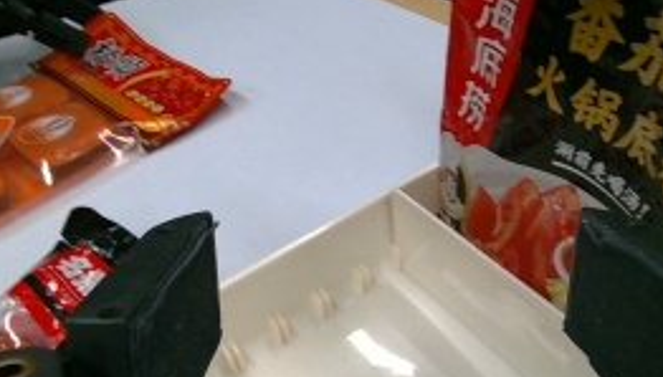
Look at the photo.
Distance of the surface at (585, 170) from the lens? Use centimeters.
18.6 cm

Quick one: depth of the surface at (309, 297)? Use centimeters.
26.7 cm

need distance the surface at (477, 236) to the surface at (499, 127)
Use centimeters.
5.5 cm

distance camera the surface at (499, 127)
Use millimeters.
218 mm

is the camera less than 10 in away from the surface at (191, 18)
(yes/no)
no

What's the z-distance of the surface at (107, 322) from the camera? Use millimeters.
65 mm

